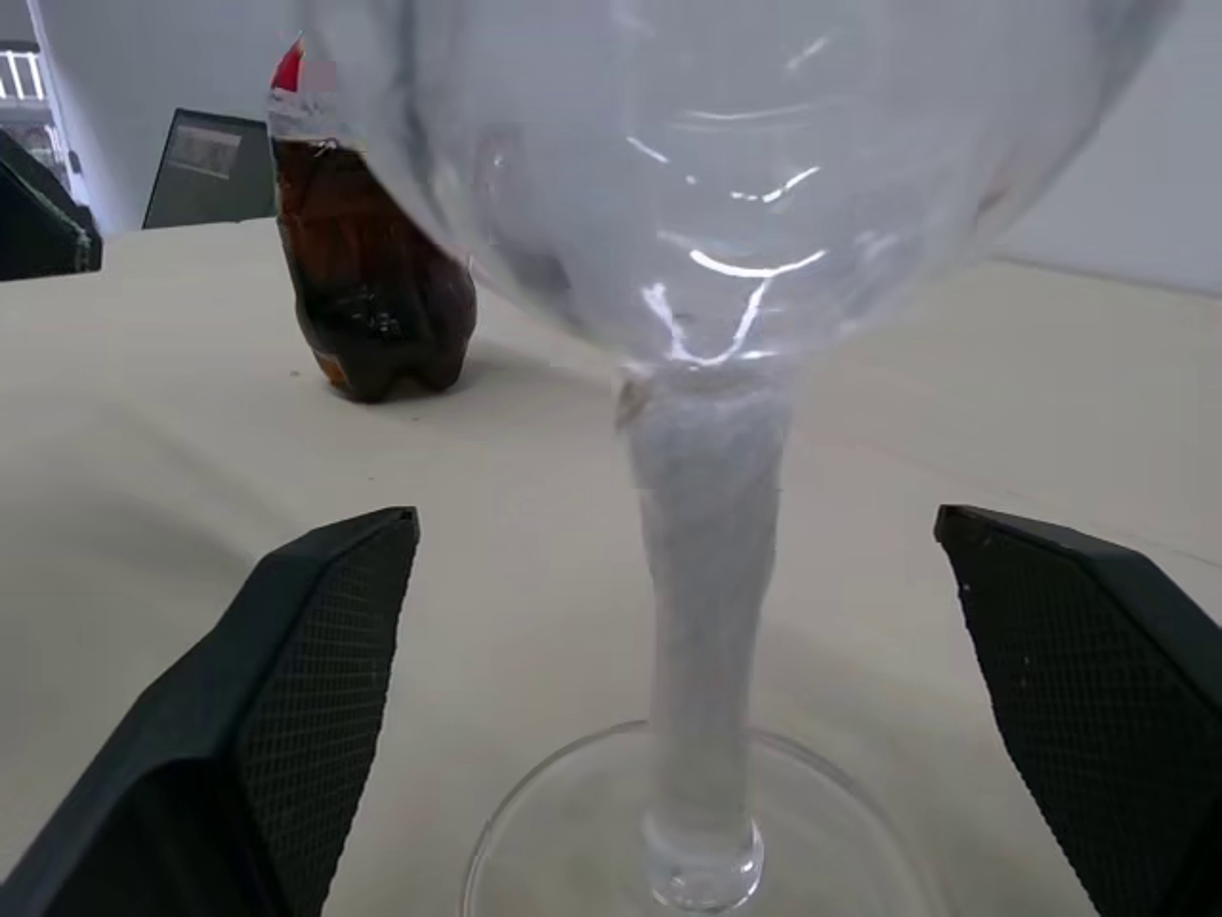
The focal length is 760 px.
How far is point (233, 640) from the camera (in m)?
0.06
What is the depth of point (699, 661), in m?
0.10
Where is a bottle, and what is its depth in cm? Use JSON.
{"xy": [384, 297], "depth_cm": 28.3}
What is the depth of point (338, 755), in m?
0.07
